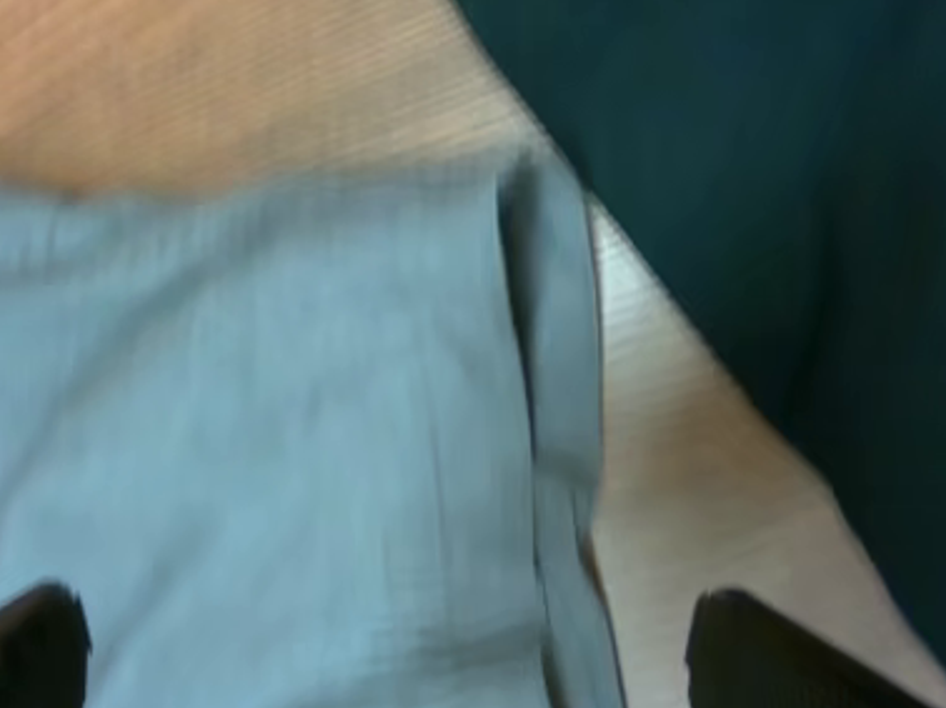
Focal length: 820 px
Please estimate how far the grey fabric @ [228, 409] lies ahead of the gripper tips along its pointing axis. 16.6 centimeters
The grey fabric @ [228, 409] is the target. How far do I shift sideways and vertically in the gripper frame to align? 5.4 centimeters left, 6.6 centimeters down
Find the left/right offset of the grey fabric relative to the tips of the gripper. 5.4 centimeters left
